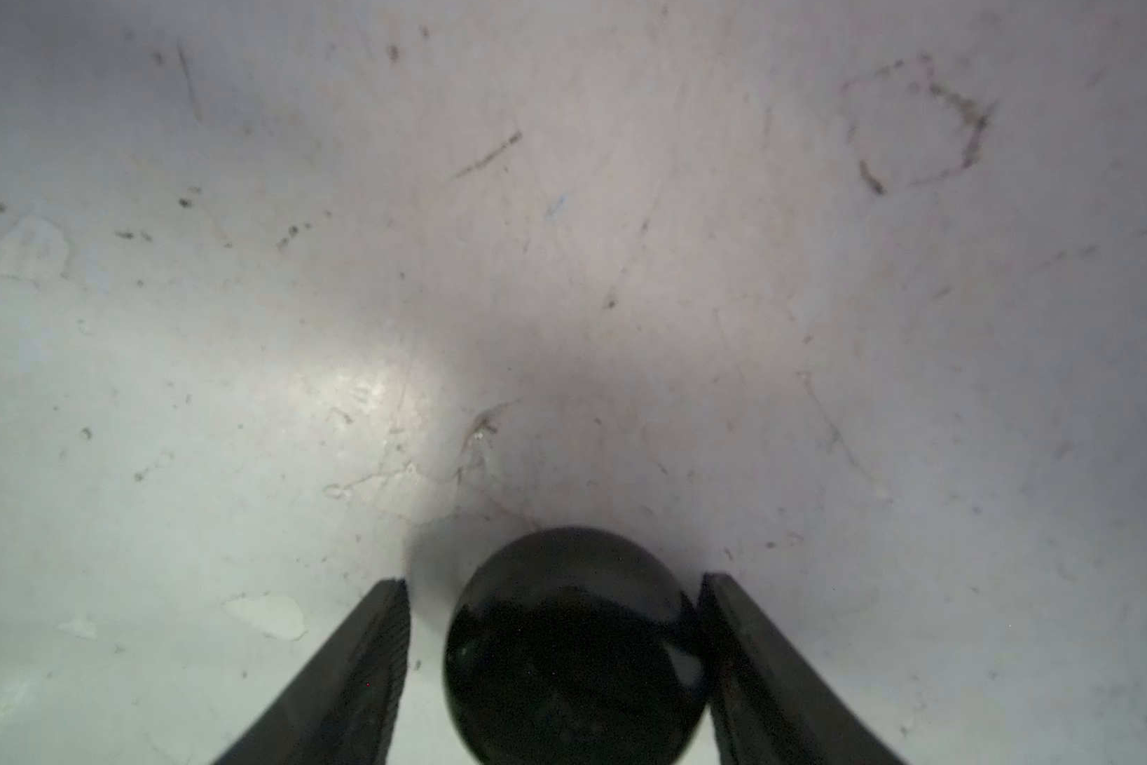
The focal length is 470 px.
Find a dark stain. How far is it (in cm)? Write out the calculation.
Pixel: (480, 164)
Edge pixels: (457, 179), (521, 134)
Span in pixels = sqrt((521 - 457)**2 + (179 - 134)**2) = 78 px
Physical span ~ 1.4 cm
Distance from the camera = focal length * physical span / span in pixels = 470 * 1.4 / 78 = 8.4 cm
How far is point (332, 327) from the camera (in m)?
0.09
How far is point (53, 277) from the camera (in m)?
0.09
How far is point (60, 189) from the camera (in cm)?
8.8
